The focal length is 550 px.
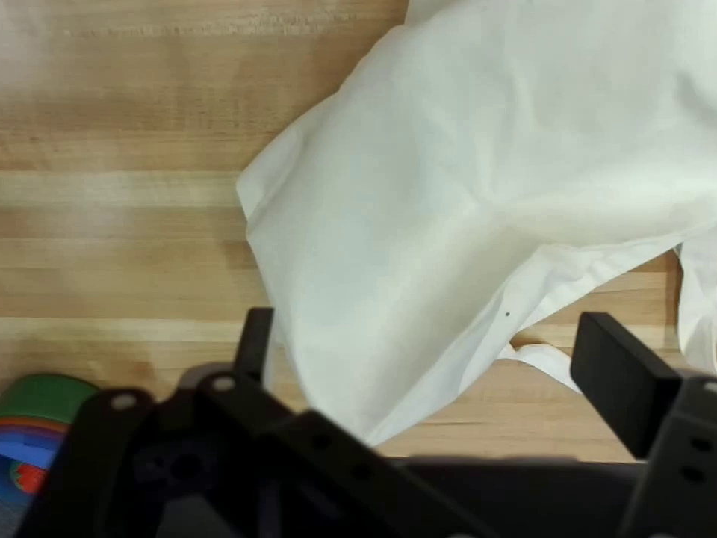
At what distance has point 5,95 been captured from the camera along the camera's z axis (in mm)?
280

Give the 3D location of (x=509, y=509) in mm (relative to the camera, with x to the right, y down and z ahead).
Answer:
(23, 37, 85)

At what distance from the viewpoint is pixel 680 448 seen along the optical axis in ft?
0.30

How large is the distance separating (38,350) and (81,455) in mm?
395

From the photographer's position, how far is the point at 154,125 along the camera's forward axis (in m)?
0.29

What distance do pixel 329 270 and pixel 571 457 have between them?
0.42 metres

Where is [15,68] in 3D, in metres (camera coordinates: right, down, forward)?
(-0.176, -0.103, 0.270)

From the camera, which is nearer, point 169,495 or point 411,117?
point 169,495

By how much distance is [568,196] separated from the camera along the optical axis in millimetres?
239

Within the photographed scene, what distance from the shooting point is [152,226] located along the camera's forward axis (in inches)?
13.37

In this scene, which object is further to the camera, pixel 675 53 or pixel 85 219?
pixel 85 219

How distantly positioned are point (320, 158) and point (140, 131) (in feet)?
0.45

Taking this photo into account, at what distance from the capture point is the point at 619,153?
22.3 centimetres

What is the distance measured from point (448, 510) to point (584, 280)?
29.5cm

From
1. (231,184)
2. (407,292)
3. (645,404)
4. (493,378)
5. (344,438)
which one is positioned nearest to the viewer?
(344,438)

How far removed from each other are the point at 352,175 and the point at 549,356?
0.27 m

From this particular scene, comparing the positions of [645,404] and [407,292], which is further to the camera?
[407,292]

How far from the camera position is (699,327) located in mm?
395

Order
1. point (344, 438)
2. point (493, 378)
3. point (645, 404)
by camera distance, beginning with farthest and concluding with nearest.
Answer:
point (493, 378) → point (645, 404) → point (344, 438)

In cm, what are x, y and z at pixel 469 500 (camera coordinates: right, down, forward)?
(1.7, 3.5, 8.4)

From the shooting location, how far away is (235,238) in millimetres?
349

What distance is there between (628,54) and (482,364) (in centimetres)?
16.5

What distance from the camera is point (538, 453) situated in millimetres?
535
